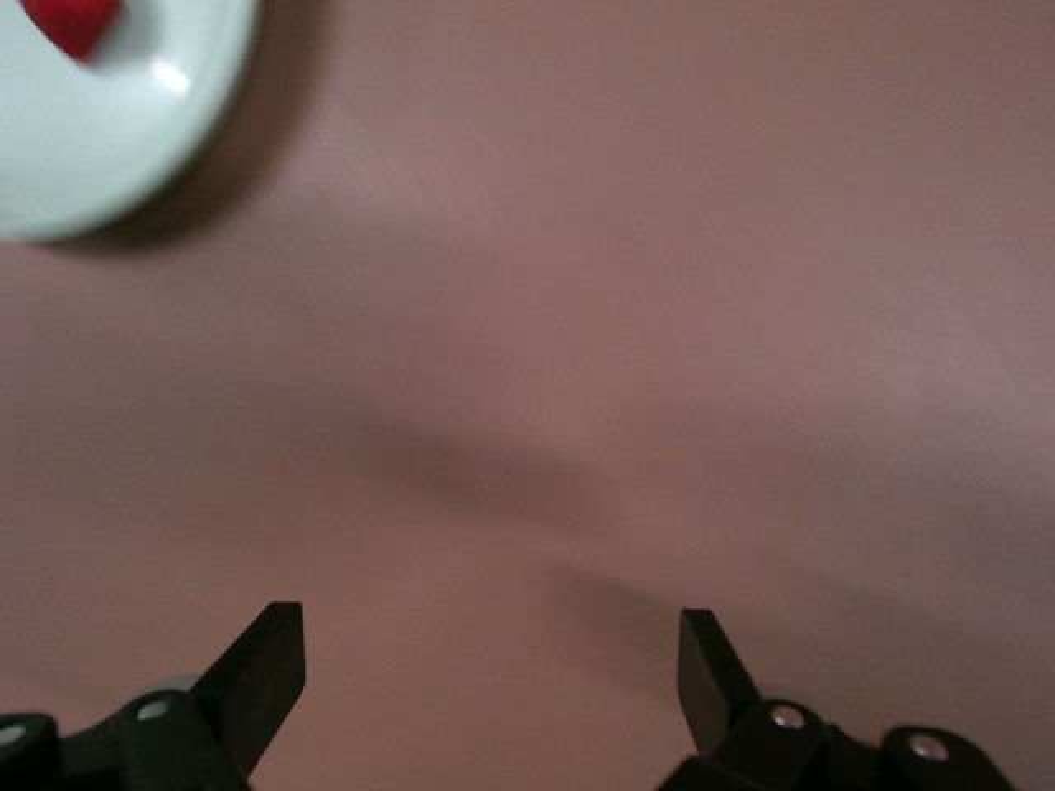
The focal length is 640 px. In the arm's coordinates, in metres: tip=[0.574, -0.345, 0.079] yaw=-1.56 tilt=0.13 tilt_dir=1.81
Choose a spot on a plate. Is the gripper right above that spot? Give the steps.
Plate: pixel (96, 132)
Where the gripper would land: (533, 537)
Gap right in the image ≈ -0.160 m
Gap up in the image ≈ 0.157 m
Image right, in the arm's axes = (cos(yaw), sin(yaw)) = (cos(-1.56), sin(-1.56)) = (0.011, -1.000)
Image up, in the arm's axes = (-sin(yaw), cos(yaw)) = (1.000, 0.011)
Move = gap right · image right + gap up · image up = -0.160 · (0.011, -1.000) + 0.157 · (1.000, 0.011) = (0.155, 0.162) m
New position = tip + move = (0.574, -0.345) + (0.155, 0.162) = (0.729, -0.183) m
Length of the move = √(0.155² + 0.162²) = 0.224 m
Lined up (within 0.02 m)? 0.224 ≥ 0.02, so no
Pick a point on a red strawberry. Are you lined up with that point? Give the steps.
Red strawberry: pixel (75, 32)
Where the gripper would land: (533, 537)
Gap right in the image ≈ -0.154 m
Gap up in the image ≈ 0.187 m
Image right, in the arm's axes = (cos(yaw), sin(yaw)) = (cos(-1.56), sin(-1.56)) = (0.011, -1.000)
Image up, in the arm's axes = (-sin(yaw), cos(yaw)) = (1.000, 0.011)
Move = gap right · image right + gap up · image up = -0.154 · (0.011, -1.000) + 0.187 · (1.000, 0.011) = (0.185, 0.156) m
New position = tip + move = (0.574, -0.345) + (0.185, 0.156) = (0.759, -0.189) m
Length of the move = √(0.185² + 0.156²) = 0.242 m
Lined up (within 0.02 m)? 0.242 ≥ 0.02, so no
